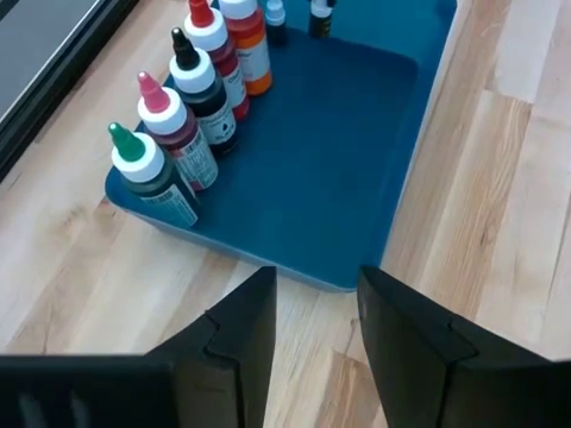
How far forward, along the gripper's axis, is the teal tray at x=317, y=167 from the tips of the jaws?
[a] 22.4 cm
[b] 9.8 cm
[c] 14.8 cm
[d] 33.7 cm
a
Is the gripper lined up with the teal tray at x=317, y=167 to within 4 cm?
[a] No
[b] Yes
b
